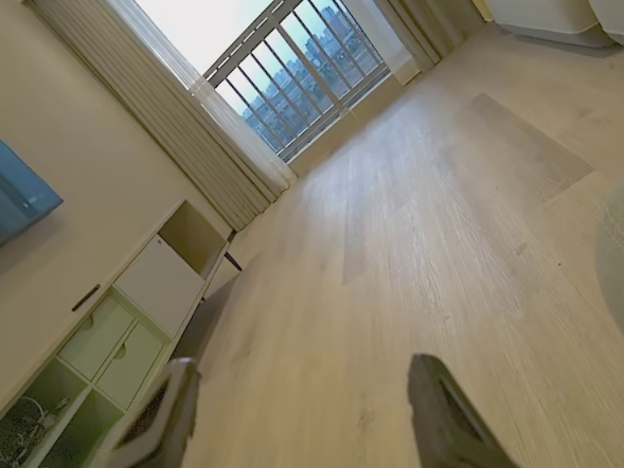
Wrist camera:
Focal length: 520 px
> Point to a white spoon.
I'd need a view that shows the white spoon, and this one doesn't.
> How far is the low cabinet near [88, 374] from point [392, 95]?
2.75 meters
